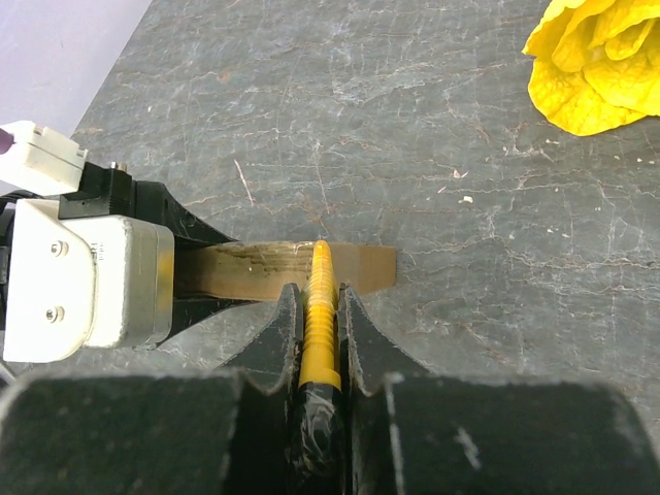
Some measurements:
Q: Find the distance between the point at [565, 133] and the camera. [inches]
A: Maybe 12.1 inches.
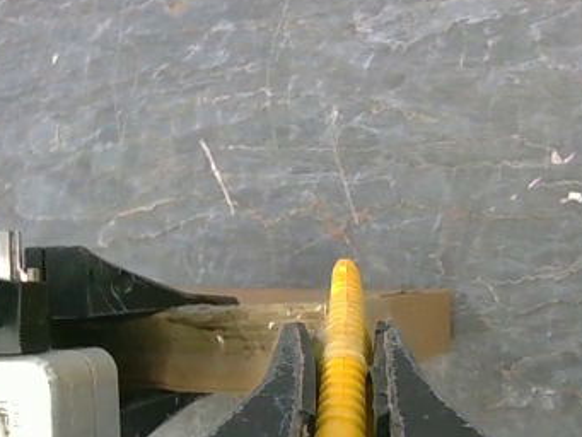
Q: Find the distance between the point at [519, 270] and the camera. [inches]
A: Maybe 13.1 inches.
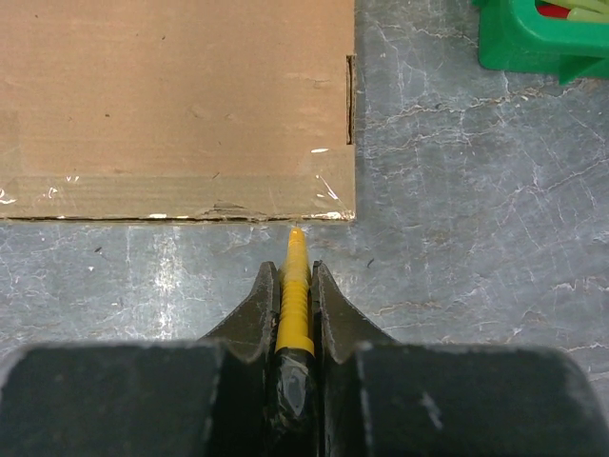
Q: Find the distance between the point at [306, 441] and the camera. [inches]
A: Maybe 2.9 inches.
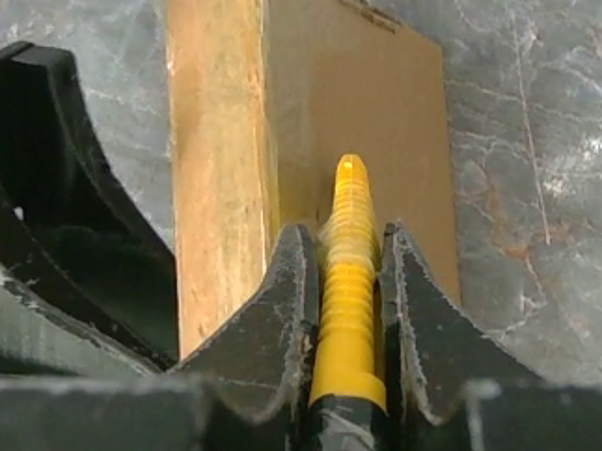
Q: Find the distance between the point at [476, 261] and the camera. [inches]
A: Maybe 11.1 inches.
